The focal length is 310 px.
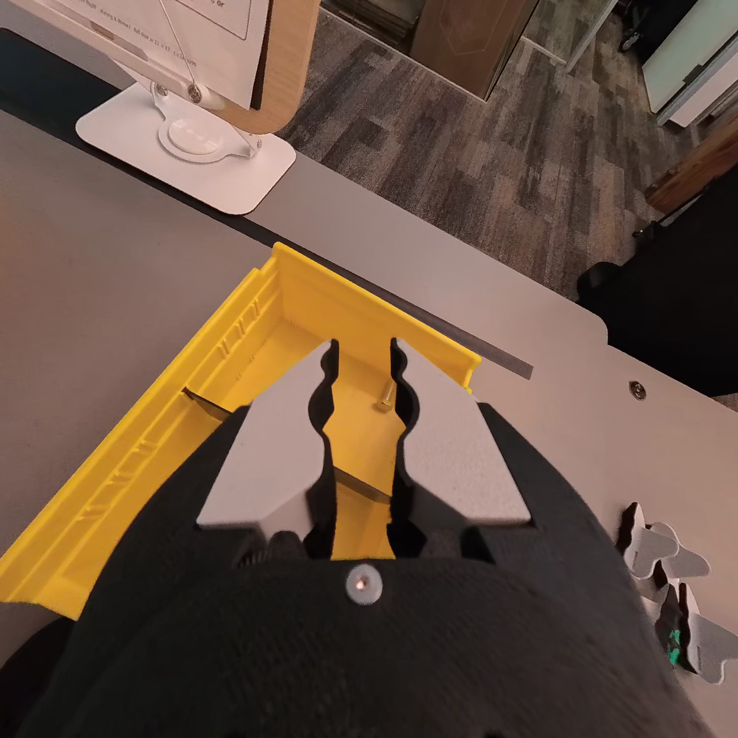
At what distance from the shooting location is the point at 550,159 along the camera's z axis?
204.3 centimetres

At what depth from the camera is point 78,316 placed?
30.2cm

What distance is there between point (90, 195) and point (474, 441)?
0.485 metres

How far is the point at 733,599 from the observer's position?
1.372ft

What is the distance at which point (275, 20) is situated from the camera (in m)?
0.229

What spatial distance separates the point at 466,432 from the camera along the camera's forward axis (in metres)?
0.084

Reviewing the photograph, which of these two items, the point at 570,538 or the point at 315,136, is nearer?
the point at 570,538

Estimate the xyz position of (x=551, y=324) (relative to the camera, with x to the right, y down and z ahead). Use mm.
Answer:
(279, -67, 473)

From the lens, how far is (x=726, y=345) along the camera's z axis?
617mm

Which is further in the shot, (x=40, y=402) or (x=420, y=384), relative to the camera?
(x=40, y=402)

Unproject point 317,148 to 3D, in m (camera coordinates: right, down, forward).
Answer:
(-0.253, -1.078, 1.515)

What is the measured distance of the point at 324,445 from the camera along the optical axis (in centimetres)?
8.2

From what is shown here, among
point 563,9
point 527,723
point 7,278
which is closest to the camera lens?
point 527,723

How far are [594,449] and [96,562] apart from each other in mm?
532

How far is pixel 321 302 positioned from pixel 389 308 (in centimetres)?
7.3

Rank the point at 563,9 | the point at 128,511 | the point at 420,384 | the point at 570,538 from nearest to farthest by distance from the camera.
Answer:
1. the point at 570,538
2. the point at 420,384
3. the point at 128,511
4. the point at 563,9

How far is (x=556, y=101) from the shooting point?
7.822 ft

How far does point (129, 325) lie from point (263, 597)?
0.356m

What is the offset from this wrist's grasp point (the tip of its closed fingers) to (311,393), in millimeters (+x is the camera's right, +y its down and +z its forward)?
(-17, 21, -54)

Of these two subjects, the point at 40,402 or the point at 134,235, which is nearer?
the point at 40,402

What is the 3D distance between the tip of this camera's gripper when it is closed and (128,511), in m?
0.236

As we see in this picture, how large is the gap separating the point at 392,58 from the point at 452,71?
1.315ft

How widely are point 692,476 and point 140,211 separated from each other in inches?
33.37

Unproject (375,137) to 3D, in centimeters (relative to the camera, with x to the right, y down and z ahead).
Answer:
(3.6, -124.3, 166.1)

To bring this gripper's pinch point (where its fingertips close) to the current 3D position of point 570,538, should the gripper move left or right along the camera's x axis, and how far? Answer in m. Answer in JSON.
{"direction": "right", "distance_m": 0.041}

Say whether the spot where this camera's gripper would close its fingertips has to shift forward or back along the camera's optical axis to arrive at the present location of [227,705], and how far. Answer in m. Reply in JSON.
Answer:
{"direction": "back", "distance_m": 0.114}

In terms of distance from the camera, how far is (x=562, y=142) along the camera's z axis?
216.4cm
